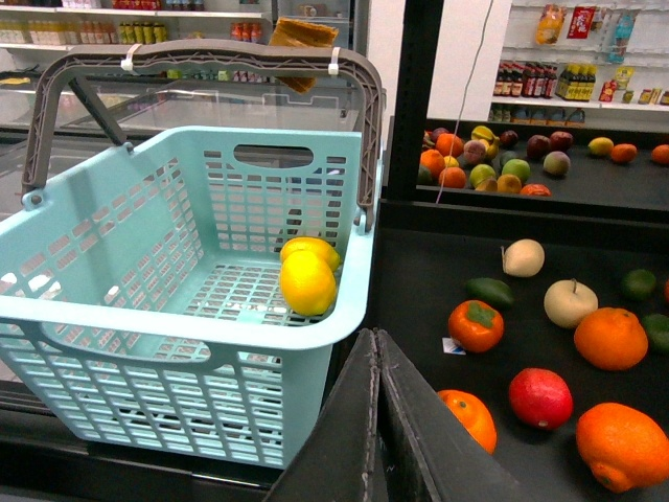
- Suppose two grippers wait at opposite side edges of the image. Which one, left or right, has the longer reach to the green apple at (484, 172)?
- Left.
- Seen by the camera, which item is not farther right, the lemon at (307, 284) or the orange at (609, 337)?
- The lemon.
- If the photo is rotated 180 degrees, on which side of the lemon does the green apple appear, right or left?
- Left.
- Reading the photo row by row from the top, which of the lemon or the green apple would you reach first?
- The green apple.
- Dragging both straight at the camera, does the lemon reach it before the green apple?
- Yes.
